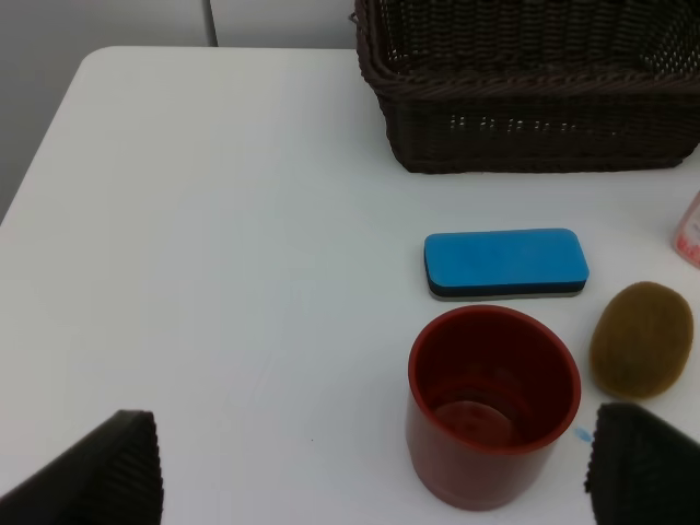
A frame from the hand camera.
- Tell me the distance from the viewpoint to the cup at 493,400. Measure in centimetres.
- It's about 40.9 centimetres away.
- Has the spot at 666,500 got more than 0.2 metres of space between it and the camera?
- No.
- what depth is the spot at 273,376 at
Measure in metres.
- 0.434 metres.
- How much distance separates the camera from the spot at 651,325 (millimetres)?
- About 403 millimetres from the camera.
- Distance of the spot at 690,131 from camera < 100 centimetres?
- Yes.
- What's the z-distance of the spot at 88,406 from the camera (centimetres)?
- Looks like 42.0 centimetres.
